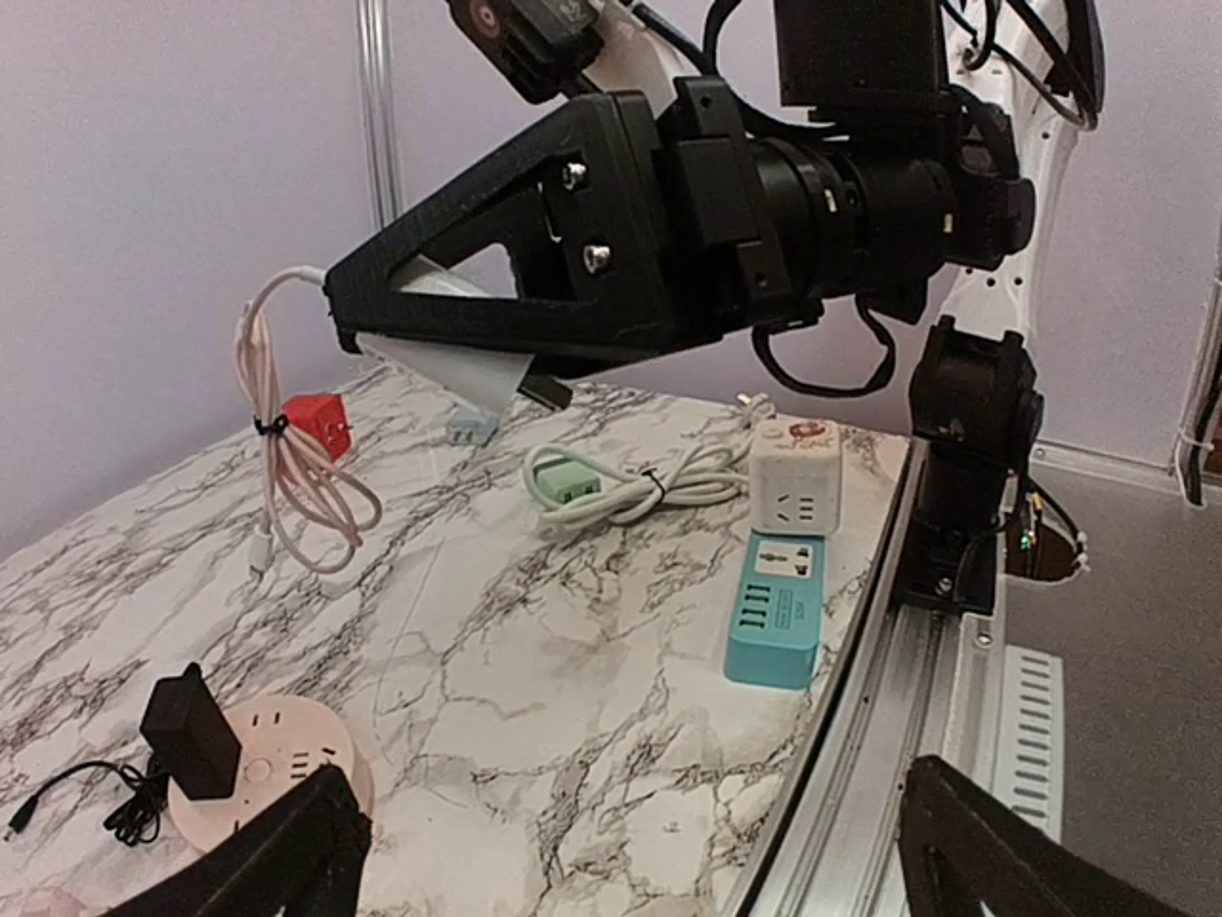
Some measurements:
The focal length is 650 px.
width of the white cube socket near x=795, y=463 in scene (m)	0.056
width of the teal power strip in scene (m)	0.047
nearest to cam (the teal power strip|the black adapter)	black adapter
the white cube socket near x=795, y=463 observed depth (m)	0.372
